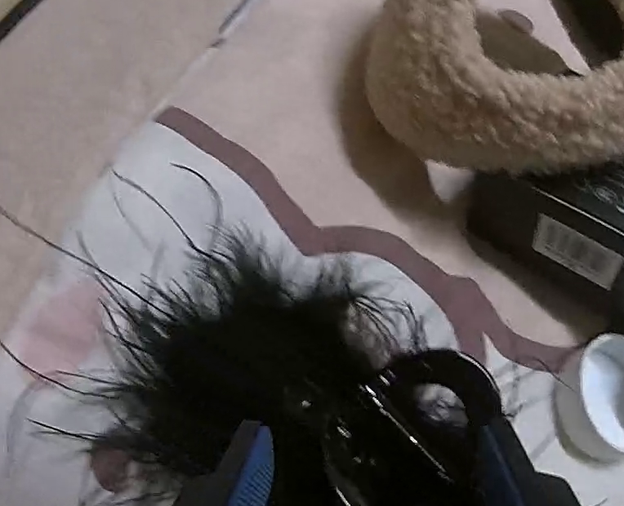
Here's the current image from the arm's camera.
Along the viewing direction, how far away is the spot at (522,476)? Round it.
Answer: About 8 cm
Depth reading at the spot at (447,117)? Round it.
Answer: About 18 cm
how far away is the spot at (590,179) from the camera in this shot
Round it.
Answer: About 17 cm
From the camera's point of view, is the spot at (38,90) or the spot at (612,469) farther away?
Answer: The spot at (38,90)
